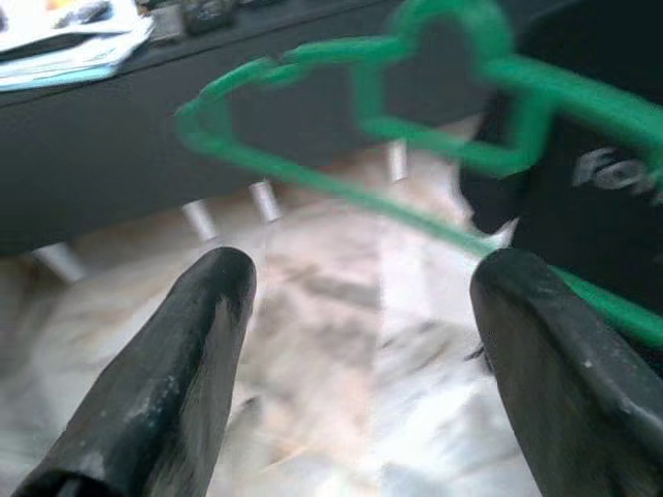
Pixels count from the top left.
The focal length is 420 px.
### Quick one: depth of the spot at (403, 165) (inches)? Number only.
46.2

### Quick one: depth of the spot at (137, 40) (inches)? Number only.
28.1

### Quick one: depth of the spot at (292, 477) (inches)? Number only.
28.2

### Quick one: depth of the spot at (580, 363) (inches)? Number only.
2.4

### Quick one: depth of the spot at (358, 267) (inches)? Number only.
39.3

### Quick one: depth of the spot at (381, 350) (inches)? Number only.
33.5

